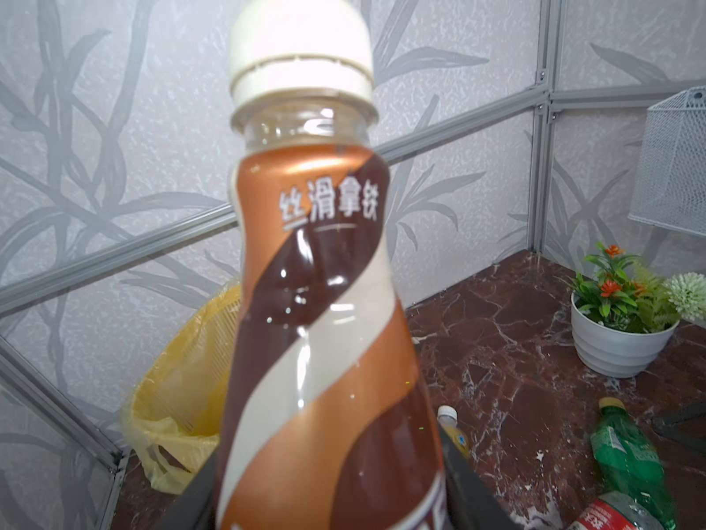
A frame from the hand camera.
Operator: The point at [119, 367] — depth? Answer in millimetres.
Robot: 593 millimetres
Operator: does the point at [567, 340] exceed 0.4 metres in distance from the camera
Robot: yes
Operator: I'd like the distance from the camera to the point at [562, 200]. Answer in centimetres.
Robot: 79.1 centimetres
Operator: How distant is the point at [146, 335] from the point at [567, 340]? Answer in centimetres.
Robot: 85.1 centimetres
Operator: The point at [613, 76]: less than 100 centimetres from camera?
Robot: yes
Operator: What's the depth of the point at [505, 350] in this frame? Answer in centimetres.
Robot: 62.4 centimetres
